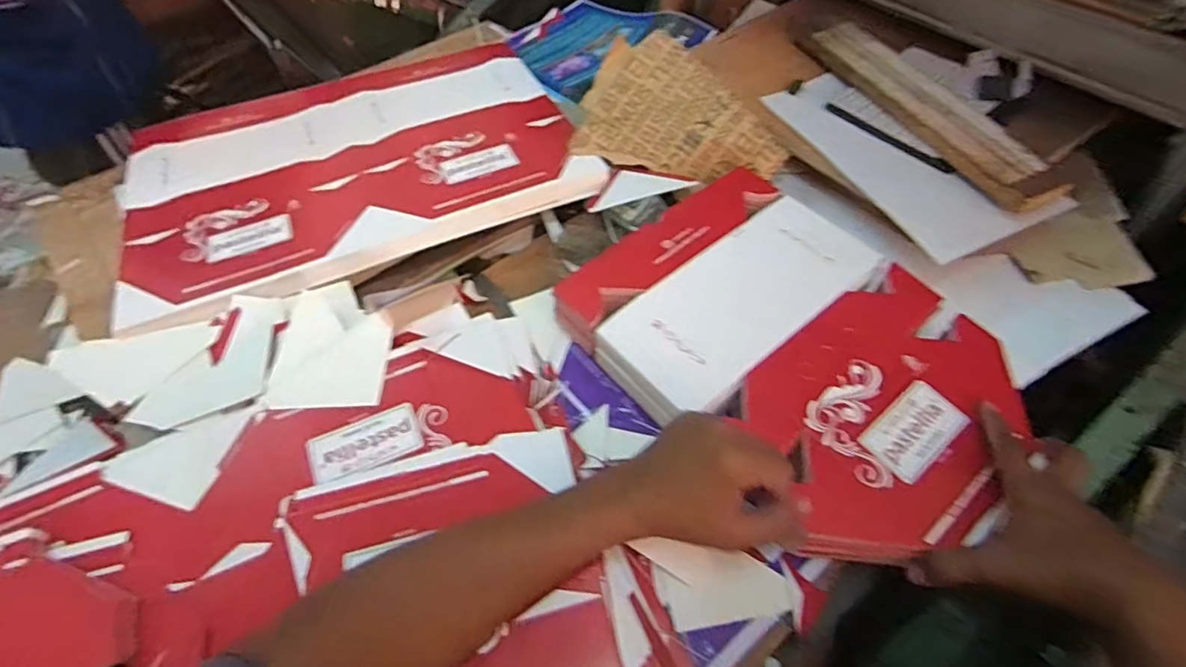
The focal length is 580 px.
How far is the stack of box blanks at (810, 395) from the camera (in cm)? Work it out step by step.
Endpoints: (654, 223), (988, 536)
Real span ≈ 41.6 cm
Span in the image = √((988 - 654)² + (536 - 223)²) = 458 px
Distance from the camera = focal length · real span / span in the image = 580 · 41.6 / 458 = 52.7 cm
